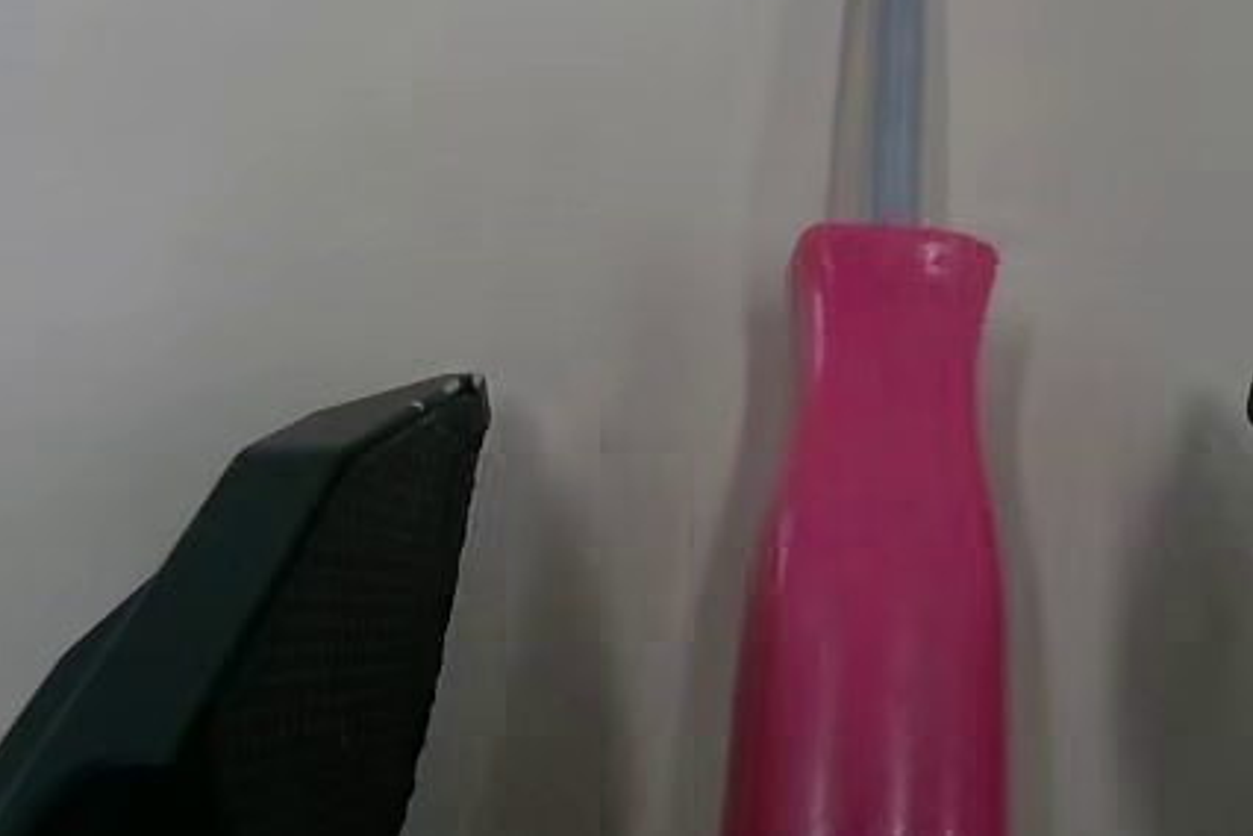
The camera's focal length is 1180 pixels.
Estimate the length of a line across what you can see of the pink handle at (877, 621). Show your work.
Actual span ~ 2.0 cm
Opposite edges: (748, 621), (1001, 621)
Apparent span = 1001 - 748 = 253 px
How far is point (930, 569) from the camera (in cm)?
9.3
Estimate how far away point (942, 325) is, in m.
0.105
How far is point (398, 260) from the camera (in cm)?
12.1
